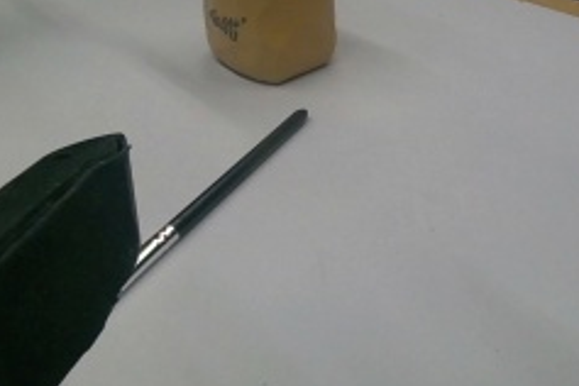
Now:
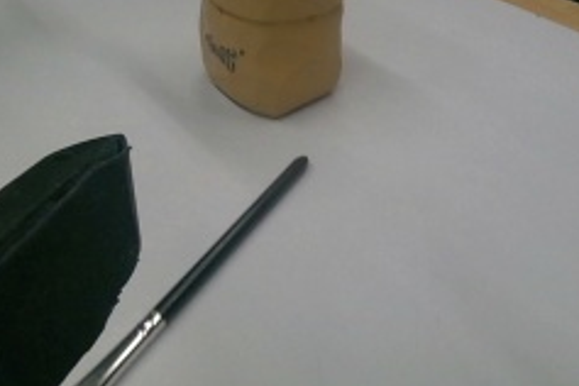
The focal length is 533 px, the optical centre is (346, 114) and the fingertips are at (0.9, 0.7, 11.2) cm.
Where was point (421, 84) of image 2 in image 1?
[416, 56]
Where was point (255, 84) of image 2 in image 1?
[256, 50]
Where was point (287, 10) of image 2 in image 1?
out of view
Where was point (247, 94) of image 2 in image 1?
[249, 61]
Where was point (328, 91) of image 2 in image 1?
[325, 62]
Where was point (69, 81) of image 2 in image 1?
[83, 65]
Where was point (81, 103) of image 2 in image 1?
[95, 81]
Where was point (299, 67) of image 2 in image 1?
[296, 32]
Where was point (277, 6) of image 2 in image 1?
out of view
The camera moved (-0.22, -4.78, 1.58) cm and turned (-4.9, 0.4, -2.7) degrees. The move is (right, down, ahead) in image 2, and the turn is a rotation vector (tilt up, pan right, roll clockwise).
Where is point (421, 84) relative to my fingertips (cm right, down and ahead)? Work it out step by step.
In image 1: (416, 56)
Lens distortion: small
With the camera's turn undone = (416, 56) rotated by (4.9, -0.4, 2.7) degrees = (417, 13)
Shift in y = 13 - 84 = -71 px
Pixels from centre = 13 - 114 = -101 px
Depth = (focal length * move down - pixels from centre * move ahead) / shift = (533 * (-4.78) - (-101) * 1.58) / (-71) = (-2547.74 - (-159.58)) / (-71) = -2388.16 / (-71) = 33.6 cm
Right of the camera = (x - centre x) * depth / focal length = (421 - 346) * 33.6 / 533 = 4.7 cm
Down from the camera = (y - centre y) * depth / focal length = (84 - 114) * 33.6 / 533 = -1.9 cm
From the fingertips = (right, down, depth) - fingertips = (4.7, -1.9, 33.6) - (0.9, 0.7, 11.2) = (3.8, -2.6, 22.4) cm
Between the fingers? no
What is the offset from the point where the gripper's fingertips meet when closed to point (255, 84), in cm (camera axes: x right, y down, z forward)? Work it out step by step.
In image 1: (256, 50)
Lens distortion: small
With the camera's turn undone = (256, 50) rotated by (4.9, -0.4, 2.7) degrees = (255, -1)
Shift in y = -1 - 84 = -85 px
Pixels from centre = -1 - 114 = -115 px
Depth = (focal length * move down - pixels from centre * move ahead) / shift = (533 * (-4.78) - (-115) * 1.58) / (-85) = (-2547.74 - (-181.7)) / (-85) = -2366.04 / (-85) = 27.8 cm
Right of the camera = (x - centre x) * depth / focal length = (255 - 346) * 27.8 / 533 = -4.7 cm
Down from the camera = (y - centre y) * depth / focal length = (84 - 114) * 27.8 / 533 = -1.6 cm
From the fingertips = (right, down, depth) - fingertips = (-4.7, -1.6, 27.8) - (0.9, 0.7, 11.2) = (-5.6, -2.3, 16.6) cm
Between the fingers? no
